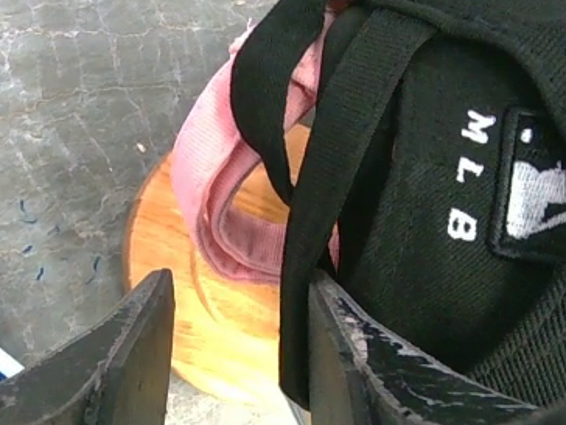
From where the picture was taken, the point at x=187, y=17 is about 34.0 cm away.
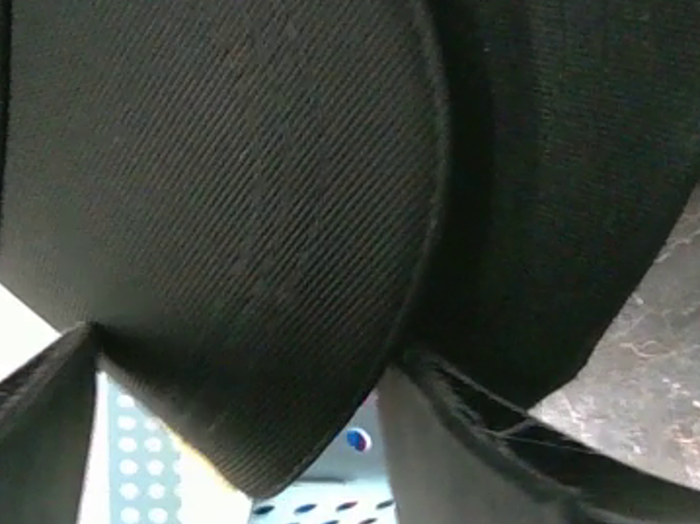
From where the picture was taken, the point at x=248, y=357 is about 12.5 cm away.
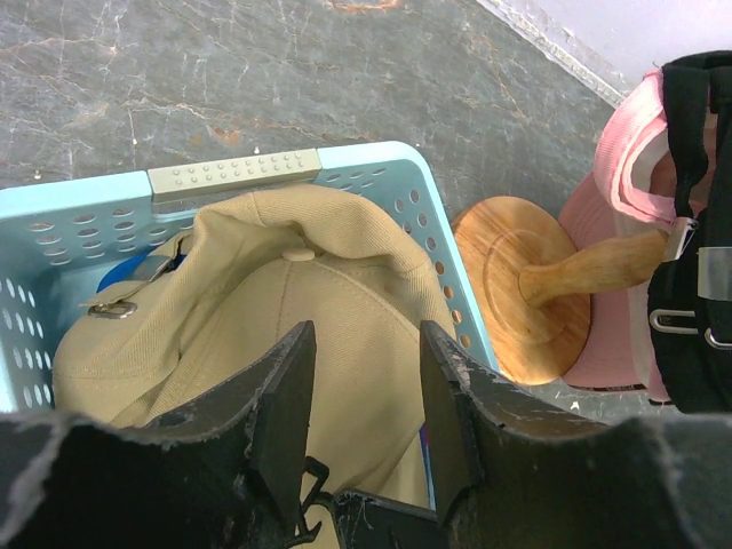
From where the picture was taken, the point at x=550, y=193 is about 42.9 cm away.
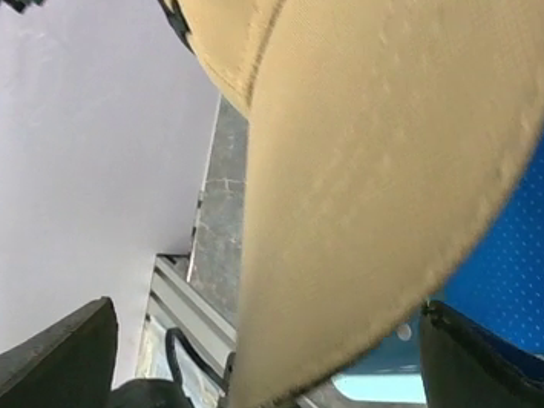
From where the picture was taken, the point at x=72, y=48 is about 58.0 cm away.
